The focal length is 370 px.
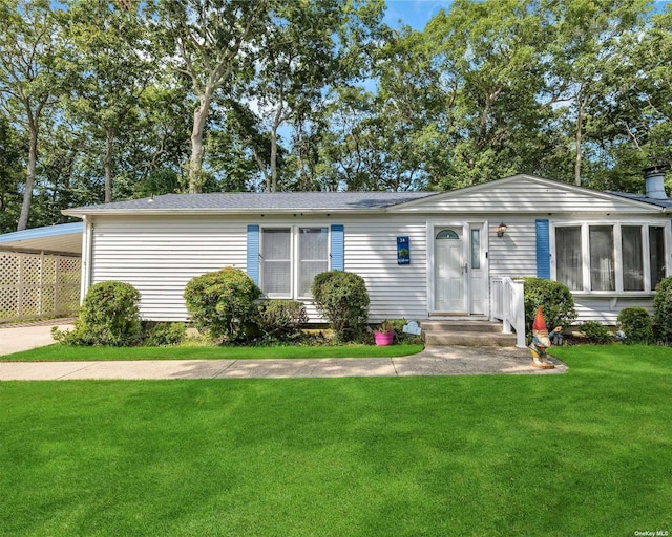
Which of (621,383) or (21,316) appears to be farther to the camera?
(21,316)

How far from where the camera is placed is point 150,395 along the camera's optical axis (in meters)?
4.16

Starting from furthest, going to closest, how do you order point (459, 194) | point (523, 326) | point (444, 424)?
point (459, 194) > point (523, 326) > point (444, 424)

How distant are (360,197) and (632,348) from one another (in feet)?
21.0

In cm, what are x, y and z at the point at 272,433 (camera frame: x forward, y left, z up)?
(314, 54, -141)

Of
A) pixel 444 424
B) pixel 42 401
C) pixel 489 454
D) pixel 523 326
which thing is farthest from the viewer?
pixel 523 326

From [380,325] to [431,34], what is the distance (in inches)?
759

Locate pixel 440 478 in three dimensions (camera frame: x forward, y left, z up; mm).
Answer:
(2430, -689, -1388)

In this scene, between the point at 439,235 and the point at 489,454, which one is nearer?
the point at 489,454

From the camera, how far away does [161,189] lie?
20891 millimetres

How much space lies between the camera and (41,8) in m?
18.3

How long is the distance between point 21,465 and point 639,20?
1005 inches

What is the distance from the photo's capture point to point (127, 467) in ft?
8.60

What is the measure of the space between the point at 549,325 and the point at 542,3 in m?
19.5

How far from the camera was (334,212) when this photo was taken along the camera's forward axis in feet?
26.2

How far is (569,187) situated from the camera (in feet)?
25.2

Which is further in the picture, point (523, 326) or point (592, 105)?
point (592, 105)

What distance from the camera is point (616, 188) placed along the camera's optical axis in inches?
744

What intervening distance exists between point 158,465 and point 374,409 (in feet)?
6.38

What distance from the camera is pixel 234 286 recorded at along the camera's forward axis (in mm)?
7023

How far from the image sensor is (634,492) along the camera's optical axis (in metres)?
2.27

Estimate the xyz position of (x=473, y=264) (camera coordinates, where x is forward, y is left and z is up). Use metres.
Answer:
(7.92, -2.94, 0.08)

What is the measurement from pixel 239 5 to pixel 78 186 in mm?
15792
